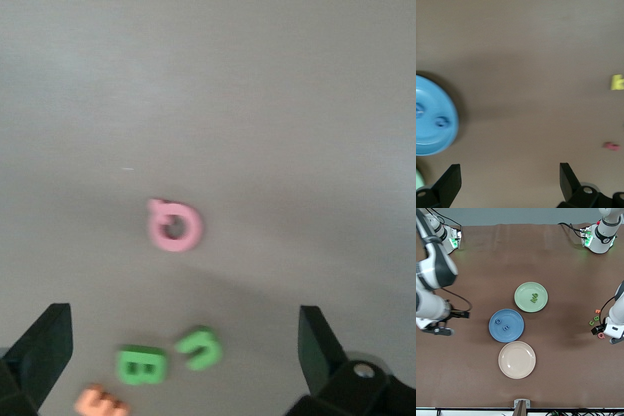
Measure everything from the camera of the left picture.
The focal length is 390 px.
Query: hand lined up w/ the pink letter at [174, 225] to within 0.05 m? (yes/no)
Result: yes
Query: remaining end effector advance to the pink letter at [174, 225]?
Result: 0.103 m
